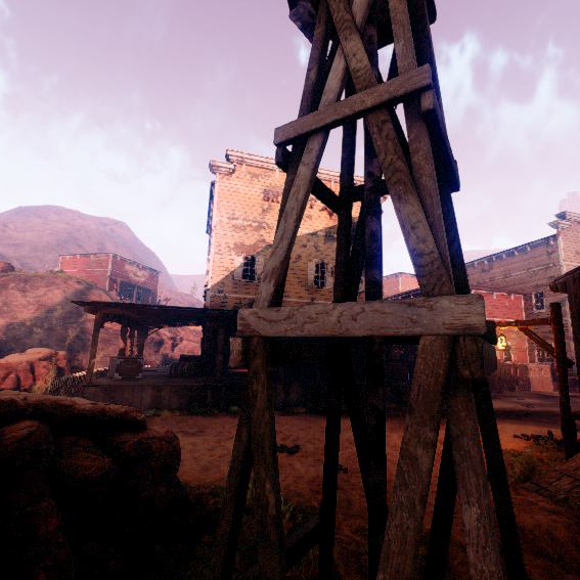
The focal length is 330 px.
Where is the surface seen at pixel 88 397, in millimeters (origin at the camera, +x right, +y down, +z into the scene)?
(-6691, 3587, 11159)

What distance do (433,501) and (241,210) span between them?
52.0ft

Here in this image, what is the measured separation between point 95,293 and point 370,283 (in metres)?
31.1

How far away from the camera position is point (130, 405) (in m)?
11.4

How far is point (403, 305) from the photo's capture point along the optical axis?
1.60m

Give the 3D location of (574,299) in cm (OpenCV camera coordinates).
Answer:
(522, 17, 579)

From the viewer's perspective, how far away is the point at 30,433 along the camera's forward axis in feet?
9.12

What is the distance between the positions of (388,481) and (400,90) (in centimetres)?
600

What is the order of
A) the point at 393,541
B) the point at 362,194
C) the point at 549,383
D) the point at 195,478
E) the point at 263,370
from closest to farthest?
the point at 393,541
the point at 263,370
the point at 362,194
the point at 195,478
the point at 549,383

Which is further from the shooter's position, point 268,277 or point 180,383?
point 180,383

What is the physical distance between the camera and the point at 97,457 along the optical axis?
3.31 metres

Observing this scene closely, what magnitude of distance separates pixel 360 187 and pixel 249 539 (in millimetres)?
3817

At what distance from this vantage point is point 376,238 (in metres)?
2.42

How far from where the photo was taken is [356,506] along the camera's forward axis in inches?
185

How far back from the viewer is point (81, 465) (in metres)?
3.11

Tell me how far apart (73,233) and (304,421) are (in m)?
85.6

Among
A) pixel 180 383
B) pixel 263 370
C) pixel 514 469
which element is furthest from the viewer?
pixel 180 383

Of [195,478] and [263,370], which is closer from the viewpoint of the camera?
[263,370]

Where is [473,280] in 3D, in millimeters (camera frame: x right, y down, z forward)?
(17472, -868, 30459)

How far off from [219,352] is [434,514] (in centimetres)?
1084

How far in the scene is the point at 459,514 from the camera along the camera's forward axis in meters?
4.15

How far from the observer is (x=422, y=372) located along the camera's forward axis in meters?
1.49

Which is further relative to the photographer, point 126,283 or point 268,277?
point 126,283
